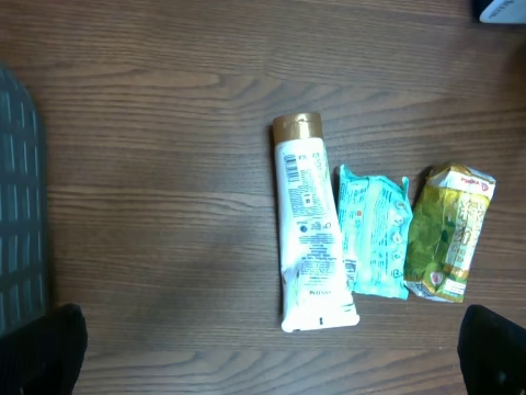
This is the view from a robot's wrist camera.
Exercise: find the lateral displacement from the fingertips to the white tube @ (310,237). Tell me briefly. Should be 4.3 cm right.
Looking down the gripper's axis, how far ahead of the tips is the white tube @ (310,237)? Tell me briefly. Roughly 21.9 cm ahead of the tips.
